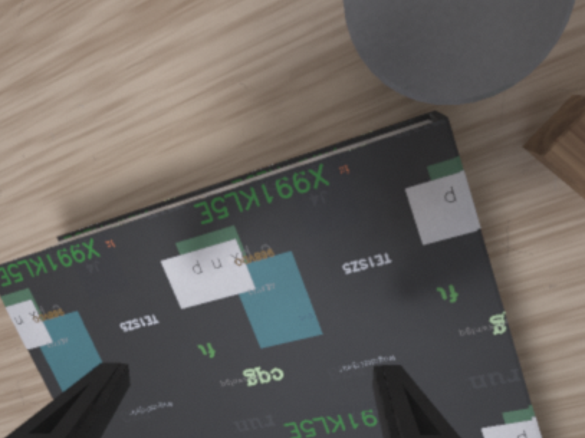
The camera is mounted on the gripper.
Question: Give me the depth of pixel (406, 280).
Answer: ~109 millimeters.

Question: how far away is the book located at (288, 333) from pixel (216, 160)
Answer: ~60 millimeters.

Question: depth from camera for the book located at (288, 333)
Answer: ~121 millimeters.

Question: Estimate the camera's range to pixel (256, 158).
Answer: ~140 millimeters.

Question: What's the depth to pixel (49, 287)?
Answer: ~134 millimeters.

